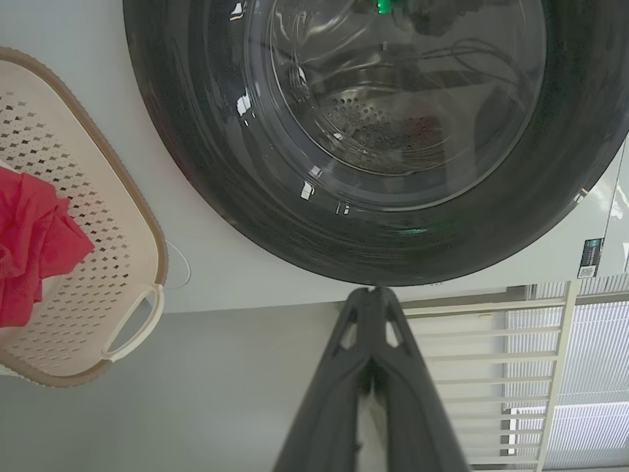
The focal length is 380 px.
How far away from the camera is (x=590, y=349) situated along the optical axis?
5.634ft

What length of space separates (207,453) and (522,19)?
86.9 centimetres

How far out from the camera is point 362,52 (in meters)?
0.40

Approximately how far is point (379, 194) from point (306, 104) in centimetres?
13.8

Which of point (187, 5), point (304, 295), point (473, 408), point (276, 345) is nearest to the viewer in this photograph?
point (187, 5)

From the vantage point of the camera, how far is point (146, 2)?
0.35 m

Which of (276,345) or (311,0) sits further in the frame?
(276,345)

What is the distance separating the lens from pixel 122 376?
59.7 cm

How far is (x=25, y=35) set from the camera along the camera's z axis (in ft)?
1.44

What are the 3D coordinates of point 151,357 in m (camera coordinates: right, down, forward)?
(-0.261, 0.199, 0.656)

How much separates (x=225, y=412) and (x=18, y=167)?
59.7 centimetres

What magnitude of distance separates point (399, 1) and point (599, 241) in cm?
37.1

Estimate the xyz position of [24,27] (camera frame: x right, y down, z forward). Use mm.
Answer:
(-306, -223, 433)

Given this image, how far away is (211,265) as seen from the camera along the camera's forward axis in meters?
0.58

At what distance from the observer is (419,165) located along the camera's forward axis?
0.44 metres

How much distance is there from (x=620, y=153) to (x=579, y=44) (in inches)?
5.39

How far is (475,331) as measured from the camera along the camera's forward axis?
5.474 feet

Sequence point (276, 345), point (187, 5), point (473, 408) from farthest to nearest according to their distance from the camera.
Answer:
point (473, 408) > point (276, 345) > point (187, 5)

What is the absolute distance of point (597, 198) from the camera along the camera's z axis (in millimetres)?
380

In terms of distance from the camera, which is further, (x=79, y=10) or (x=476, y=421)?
(x=476, y=421)

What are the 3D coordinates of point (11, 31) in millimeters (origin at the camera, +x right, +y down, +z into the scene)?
(-325, -221, 440)

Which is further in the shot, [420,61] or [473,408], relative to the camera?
[473,408]

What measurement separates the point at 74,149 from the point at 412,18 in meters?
0.40
